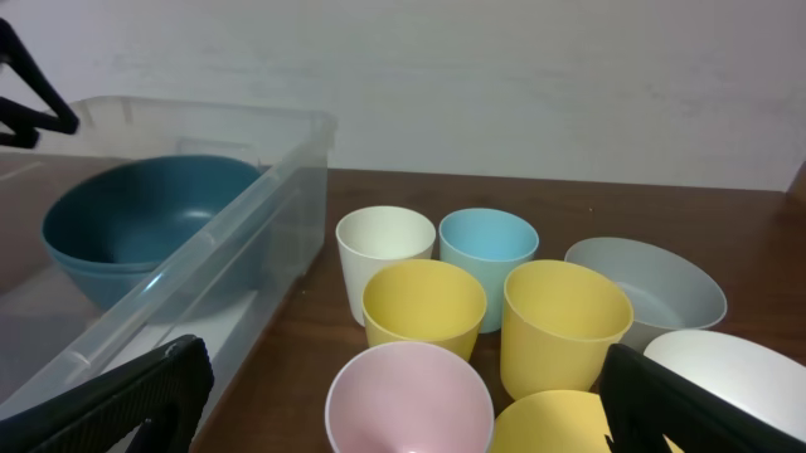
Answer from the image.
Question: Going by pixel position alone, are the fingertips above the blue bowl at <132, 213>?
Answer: No.

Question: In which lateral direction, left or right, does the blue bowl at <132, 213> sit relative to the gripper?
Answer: That's left.

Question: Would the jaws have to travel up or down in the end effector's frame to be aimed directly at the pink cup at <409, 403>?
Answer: Move down.

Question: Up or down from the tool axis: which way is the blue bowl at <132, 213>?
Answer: It's down.

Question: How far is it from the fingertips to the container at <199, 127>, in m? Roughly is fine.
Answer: Looks like 0.40 meters.

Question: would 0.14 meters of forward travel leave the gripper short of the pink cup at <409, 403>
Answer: no

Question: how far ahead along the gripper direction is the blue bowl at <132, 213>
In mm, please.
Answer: Looks like 271 millimeters.

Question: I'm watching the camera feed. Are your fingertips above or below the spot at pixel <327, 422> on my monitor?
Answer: In the picture, the fingertips are above the spot at pixel <327, 422>.

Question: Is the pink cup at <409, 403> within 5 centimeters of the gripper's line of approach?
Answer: no

